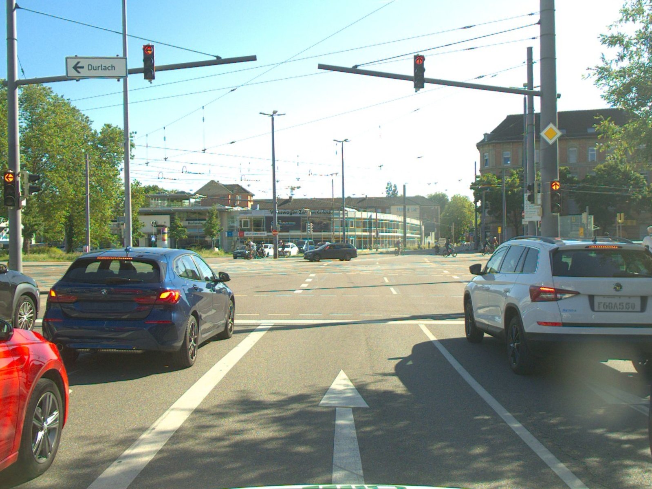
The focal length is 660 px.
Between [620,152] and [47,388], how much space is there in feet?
32.8

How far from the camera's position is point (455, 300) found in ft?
62.7

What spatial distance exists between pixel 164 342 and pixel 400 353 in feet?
11.8

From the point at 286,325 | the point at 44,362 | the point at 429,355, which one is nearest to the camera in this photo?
the point at 44,362

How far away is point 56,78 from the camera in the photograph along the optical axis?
1624 cm

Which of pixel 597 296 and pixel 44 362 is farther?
pixel 597 296

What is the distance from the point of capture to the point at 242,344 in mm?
10277

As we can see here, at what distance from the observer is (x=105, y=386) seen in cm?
722

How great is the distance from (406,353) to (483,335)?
1.84 m

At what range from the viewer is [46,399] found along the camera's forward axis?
4323 millimetres

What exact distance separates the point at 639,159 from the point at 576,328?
404cm

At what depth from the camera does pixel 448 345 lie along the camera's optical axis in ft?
34.5

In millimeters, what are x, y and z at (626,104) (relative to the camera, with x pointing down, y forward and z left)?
(-2081, 10323, -4706)

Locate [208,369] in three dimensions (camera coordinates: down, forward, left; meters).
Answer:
(1.46, 8.08, 1.45)

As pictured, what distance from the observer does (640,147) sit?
10.6 meters

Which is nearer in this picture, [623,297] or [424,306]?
[623,297]

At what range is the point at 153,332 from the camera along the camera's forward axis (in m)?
7.61

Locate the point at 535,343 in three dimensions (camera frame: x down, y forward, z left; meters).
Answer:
(1.08, 7.60, -2.41)

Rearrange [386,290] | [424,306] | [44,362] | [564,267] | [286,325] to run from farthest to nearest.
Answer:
[386,290] > [424,306] > [286,325] > [564,267] > [44,362]

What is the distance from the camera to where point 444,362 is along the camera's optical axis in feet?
29.3

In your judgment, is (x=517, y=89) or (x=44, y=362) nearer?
(x=44, y=362)

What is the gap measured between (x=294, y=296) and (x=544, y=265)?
1344cm

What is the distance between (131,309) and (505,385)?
434 centimetres
